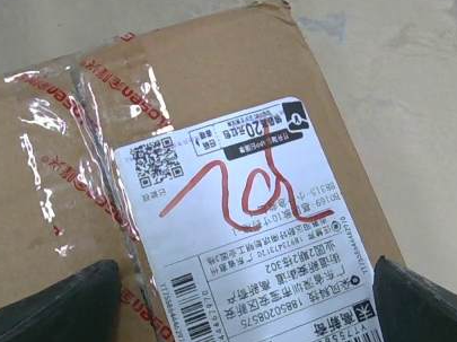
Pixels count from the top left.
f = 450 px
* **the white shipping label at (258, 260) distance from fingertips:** 10 millimetres
